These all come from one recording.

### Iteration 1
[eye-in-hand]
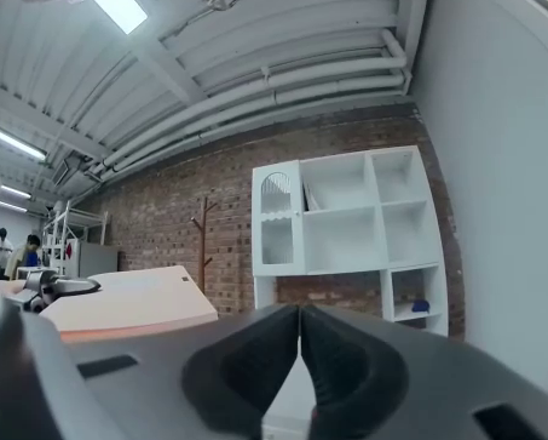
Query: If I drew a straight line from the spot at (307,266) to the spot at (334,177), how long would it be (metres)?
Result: Somewhere around 0.633 m.

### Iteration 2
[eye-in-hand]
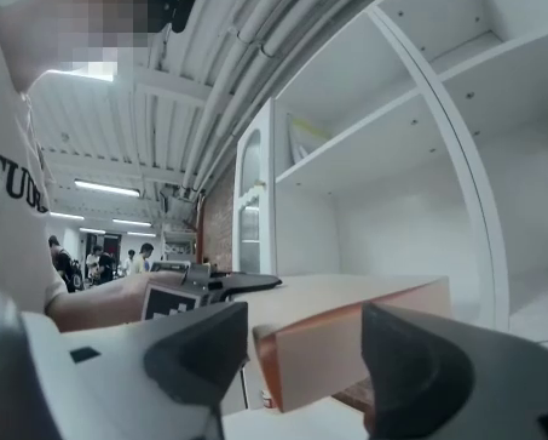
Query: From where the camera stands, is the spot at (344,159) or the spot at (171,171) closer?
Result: The spot at (344,159), it seems.
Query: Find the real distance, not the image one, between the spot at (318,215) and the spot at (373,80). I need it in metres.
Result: Around 0.452 m, point to point.
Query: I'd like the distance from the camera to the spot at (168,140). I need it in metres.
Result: I'd say 2.163 m.

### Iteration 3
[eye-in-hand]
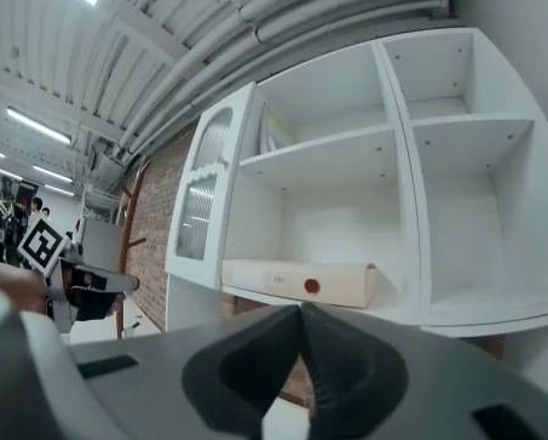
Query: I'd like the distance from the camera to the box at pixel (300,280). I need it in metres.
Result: Approximately 0.293 m.
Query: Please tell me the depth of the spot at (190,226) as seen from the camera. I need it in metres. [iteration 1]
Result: It's roughly 1.635 m from the lens.
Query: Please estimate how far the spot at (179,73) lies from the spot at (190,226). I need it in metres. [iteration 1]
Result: Roughly 1.340 m.
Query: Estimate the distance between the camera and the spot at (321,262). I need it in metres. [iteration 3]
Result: The camera is 0.519 m from the spot at (321,262).
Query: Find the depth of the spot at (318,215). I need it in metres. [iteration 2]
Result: About 0.529 m from the camera.
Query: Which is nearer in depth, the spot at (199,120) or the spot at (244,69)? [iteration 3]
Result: Should be the spot at (244,69).
